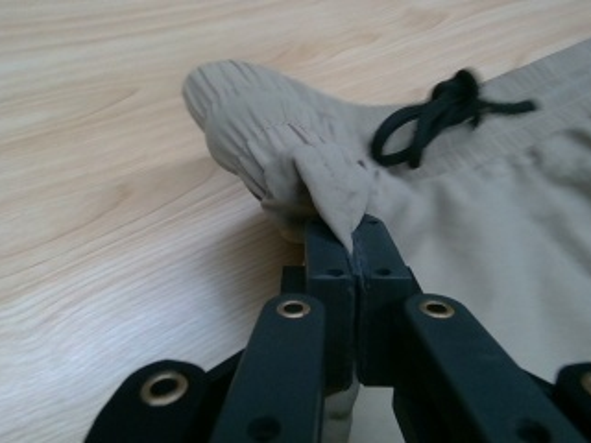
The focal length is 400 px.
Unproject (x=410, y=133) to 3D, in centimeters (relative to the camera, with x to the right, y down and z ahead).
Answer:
(5.9, -4.5, 20.4)

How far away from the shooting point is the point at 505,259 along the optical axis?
179 mm

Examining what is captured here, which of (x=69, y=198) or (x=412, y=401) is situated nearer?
(x=412, y=401)

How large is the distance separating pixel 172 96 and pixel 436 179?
145mm

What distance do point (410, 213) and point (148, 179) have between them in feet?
0.400

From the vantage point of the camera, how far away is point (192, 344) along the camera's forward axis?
145 millimetres

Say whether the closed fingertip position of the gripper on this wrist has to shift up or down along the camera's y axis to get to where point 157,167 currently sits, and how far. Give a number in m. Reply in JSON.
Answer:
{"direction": "up", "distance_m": 0.033}

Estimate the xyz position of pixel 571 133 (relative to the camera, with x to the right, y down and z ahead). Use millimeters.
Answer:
(160, -51, 228)

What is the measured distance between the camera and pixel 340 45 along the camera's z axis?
0.855 feet

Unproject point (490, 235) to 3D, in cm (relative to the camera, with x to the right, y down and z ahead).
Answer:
(9.1, 0.6, 18.5)

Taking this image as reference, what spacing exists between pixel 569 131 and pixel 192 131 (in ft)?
0.696

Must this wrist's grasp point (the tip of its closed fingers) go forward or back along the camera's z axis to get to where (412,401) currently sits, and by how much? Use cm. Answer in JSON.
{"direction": "back", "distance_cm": 4.1}

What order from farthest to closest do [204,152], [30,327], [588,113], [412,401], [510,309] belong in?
[588,113] > [204,152] > [510,309] > [30,327] > [412,401]

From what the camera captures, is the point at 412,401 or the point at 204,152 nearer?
the point at 412,401

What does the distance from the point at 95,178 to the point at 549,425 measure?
18.3cm

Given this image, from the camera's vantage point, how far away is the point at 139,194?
177 mm

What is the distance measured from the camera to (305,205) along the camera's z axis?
0.120m

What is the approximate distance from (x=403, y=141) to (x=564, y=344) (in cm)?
11.5

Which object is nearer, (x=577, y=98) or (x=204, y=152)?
(x=204, y=152)

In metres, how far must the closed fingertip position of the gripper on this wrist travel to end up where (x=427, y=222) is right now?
0.090

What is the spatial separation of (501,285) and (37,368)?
18.1cm

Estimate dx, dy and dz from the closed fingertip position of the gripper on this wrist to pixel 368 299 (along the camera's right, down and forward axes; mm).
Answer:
(4, 8, -33)

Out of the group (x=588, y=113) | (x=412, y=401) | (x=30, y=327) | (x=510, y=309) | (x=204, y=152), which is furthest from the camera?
(x=588, y=113)

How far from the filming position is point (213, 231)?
171 mm

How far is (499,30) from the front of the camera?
299 millimetres

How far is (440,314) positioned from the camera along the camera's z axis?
7.1cm

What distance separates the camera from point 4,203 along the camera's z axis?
0.544 feet
